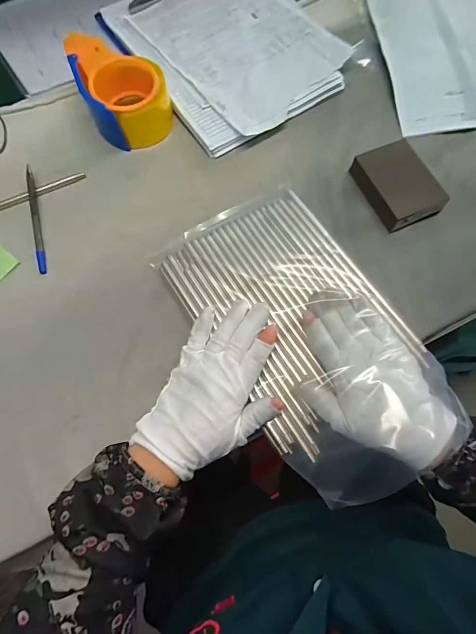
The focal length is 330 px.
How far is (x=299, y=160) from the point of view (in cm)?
41.6

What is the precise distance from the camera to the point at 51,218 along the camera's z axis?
0.397 metres

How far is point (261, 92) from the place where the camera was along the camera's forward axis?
0.450 metres

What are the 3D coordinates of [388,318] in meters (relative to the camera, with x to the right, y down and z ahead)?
(0.148, 0.002, 0.322)

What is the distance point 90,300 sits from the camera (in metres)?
0.372

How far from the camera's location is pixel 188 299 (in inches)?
13.80

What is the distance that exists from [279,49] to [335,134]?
164 mm

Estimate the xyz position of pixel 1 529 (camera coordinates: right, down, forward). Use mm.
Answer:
(-213, 192, 301)

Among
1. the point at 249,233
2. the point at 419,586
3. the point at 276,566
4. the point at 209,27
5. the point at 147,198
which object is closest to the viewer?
the point at 419,586

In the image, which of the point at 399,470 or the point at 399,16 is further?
the point at 399,16

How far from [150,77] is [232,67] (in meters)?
0.121

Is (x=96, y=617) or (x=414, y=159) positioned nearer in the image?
(x=96, y=617)

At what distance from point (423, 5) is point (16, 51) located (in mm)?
610

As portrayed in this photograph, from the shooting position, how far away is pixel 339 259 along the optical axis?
1.146 ft

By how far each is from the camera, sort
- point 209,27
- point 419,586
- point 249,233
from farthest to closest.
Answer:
point 209,27 → point 249,233 → point 419,586

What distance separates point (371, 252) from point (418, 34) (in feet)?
1.219

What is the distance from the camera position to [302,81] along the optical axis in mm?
450

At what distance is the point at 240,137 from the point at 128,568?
1.475 feet

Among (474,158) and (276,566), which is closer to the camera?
(276,566)

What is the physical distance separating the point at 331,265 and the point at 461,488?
226 mm

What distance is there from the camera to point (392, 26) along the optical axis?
504 mm

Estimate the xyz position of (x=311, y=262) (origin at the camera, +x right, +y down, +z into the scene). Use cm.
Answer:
(7.9, -5.8, 35.3)

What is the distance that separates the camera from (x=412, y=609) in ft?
0.588
